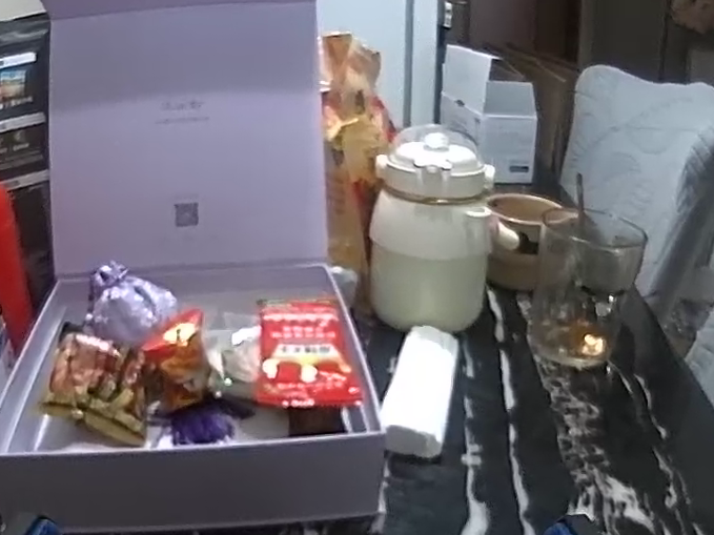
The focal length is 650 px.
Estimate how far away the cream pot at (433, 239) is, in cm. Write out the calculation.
Physical span ≈ 9.5 cm
Edges: (370, 223), (490, 234)
Span in pixels = √((490 - 370)² + (234 - 223)²) = 121 px
Depth = focal length · physical span / span in pixels = 650 · 9.5 / 121 = 51.0 cm
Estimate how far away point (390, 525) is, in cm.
35.4
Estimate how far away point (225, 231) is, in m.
0.51
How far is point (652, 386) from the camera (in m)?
0.47
